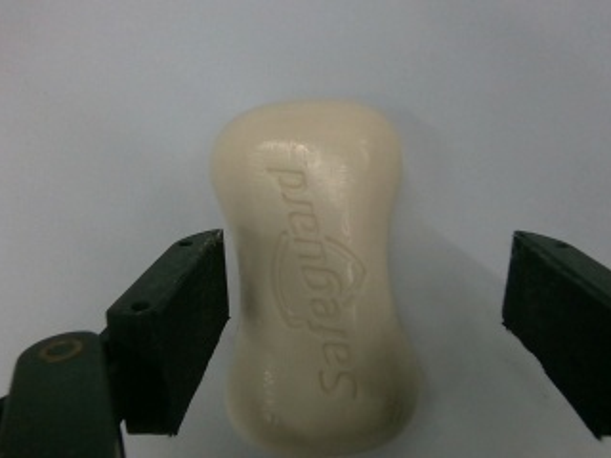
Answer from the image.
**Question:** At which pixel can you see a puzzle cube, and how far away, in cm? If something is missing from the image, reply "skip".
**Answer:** skip

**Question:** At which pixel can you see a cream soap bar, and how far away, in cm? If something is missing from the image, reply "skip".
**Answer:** (314, 287), 9.9 cm

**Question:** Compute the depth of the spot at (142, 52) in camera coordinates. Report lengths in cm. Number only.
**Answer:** 13.6

